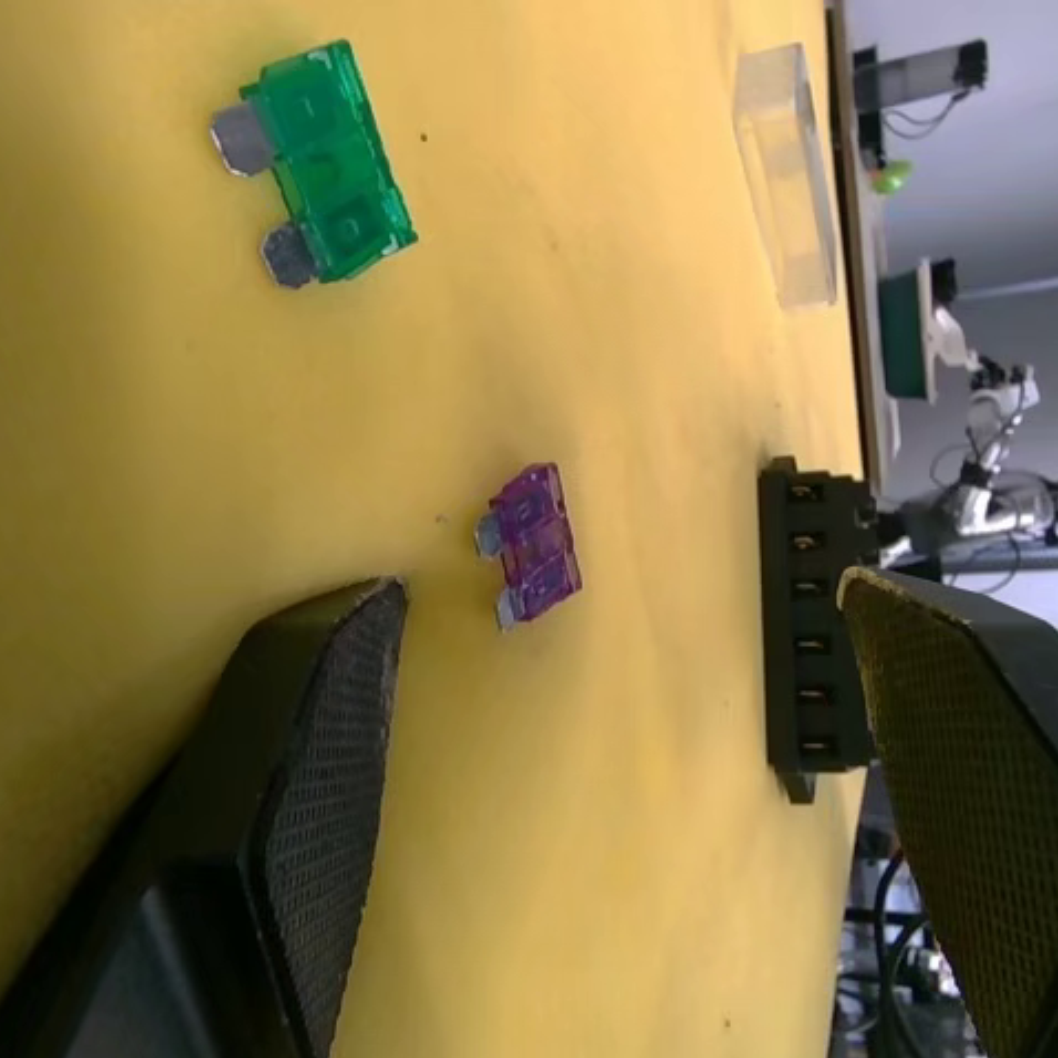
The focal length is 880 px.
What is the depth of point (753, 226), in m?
0.288
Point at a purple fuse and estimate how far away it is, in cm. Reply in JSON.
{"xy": [527, 532], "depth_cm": 11.2}
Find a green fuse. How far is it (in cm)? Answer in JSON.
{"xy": [306, 127], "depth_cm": 7.7}
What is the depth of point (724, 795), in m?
0.202
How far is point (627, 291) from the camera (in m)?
0.163
